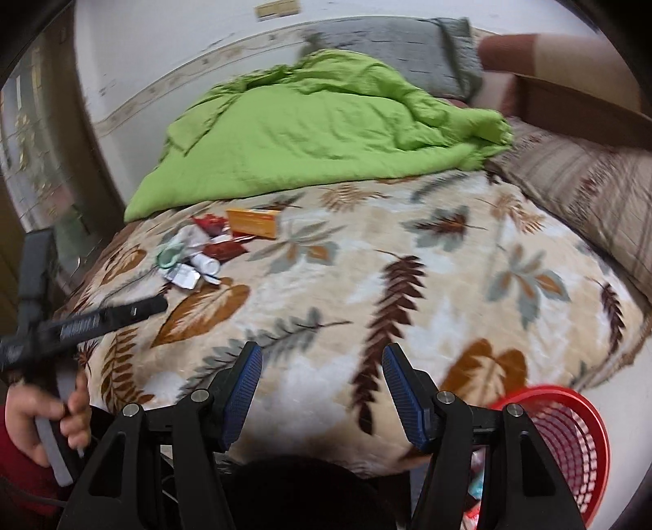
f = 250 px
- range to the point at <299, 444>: 200 mm
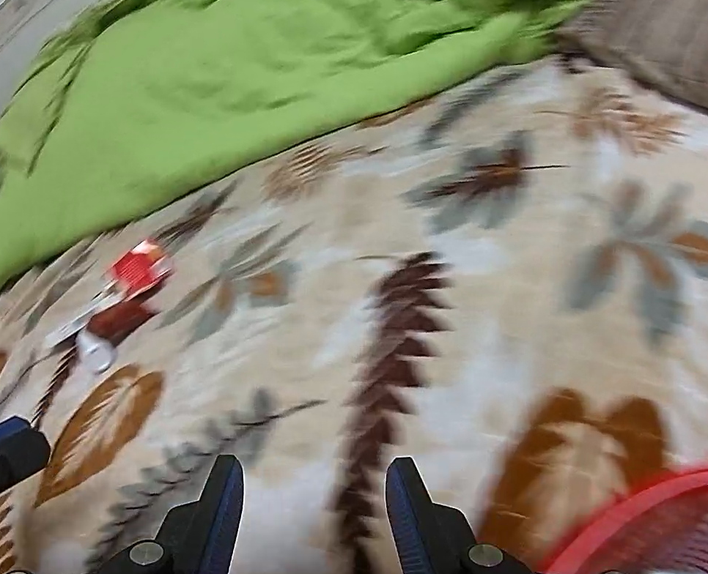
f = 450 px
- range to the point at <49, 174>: 646 mm
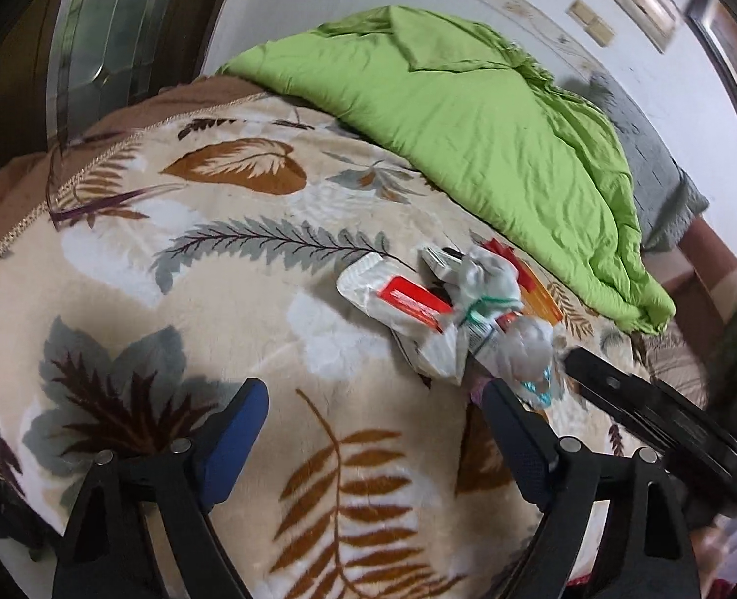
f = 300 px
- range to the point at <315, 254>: 268 mm
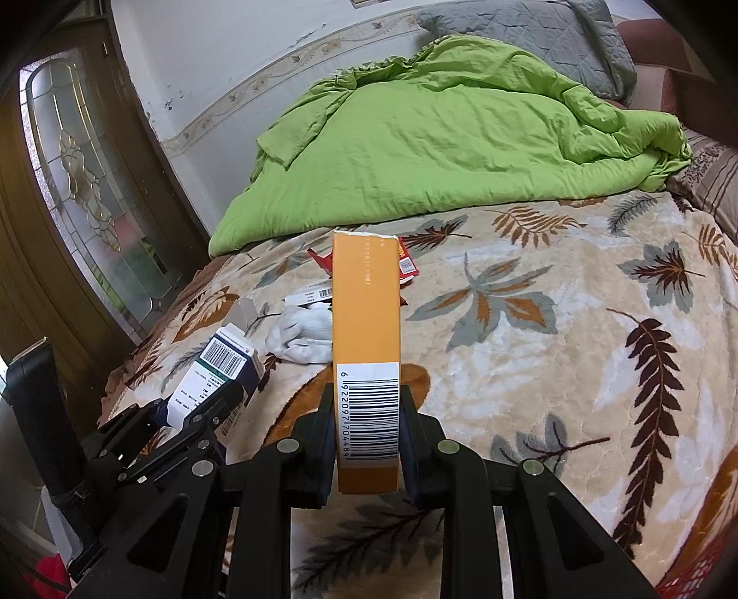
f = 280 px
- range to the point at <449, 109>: 493 mm
